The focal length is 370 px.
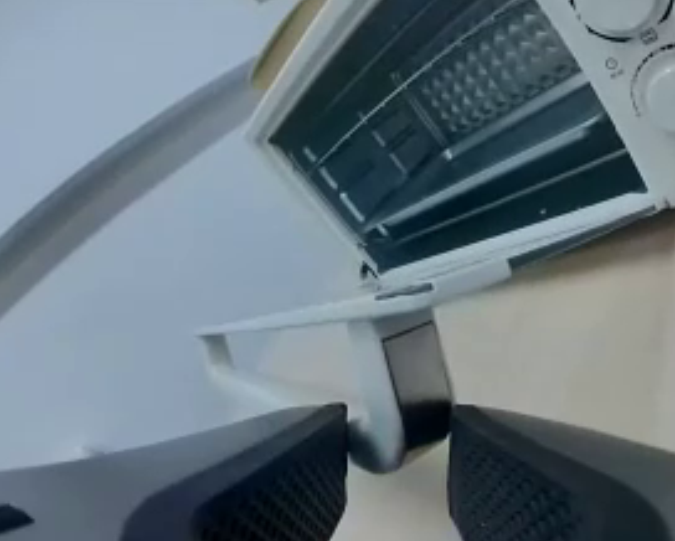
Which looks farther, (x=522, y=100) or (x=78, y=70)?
(x=78, y=70)

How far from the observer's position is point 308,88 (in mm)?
331

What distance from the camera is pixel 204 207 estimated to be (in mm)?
1349

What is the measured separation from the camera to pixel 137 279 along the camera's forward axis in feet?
4.182

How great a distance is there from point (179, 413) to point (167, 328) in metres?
0.303

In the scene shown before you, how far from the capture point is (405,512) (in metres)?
0.186

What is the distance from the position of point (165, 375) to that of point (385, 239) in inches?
46.05

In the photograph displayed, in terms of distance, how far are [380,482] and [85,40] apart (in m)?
1.599

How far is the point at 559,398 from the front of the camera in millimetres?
167

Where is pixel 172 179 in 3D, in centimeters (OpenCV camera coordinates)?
(-60.7, -31.5, 131.5)

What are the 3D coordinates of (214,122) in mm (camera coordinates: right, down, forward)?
(-485, -551, 1361)

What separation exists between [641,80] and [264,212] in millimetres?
1353

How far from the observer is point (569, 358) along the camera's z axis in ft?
0.594

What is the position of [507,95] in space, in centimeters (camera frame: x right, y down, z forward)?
(11.4, -12.0, 22.0)

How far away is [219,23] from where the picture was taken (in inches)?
49.23

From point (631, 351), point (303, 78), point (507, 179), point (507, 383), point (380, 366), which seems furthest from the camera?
point (303, 78)

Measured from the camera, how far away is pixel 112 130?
115.0cm

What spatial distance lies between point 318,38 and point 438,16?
4.18 inches

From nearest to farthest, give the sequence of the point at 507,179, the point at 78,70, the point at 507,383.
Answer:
the point at 507,383 → the point at 507,179 → the point at 78,70

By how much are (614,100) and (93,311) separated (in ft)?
4.861

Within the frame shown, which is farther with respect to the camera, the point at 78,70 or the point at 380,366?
the point at 78,70

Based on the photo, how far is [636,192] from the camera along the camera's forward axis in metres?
0.194

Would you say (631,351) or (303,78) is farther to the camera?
(303,78)
